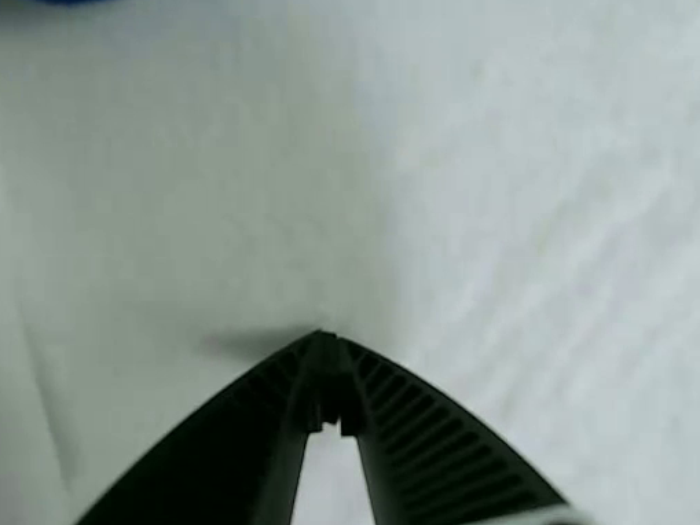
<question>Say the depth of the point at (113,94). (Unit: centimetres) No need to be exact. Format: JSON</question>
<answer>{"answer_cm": 12}</answer>
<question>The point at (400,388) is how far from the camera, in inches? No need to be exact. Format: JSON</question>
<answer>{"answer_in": 4}</answer>
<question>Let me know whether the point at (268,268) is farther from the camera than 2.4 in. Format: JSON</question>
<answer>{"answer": true}</answer>
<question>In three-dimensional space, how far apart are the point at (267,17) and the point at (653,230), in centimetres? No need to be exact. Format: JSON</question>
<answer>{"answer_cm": 9}</answer>
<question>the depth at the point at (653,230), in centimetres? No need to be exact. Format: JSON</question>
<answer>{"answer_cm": 12}</answer>
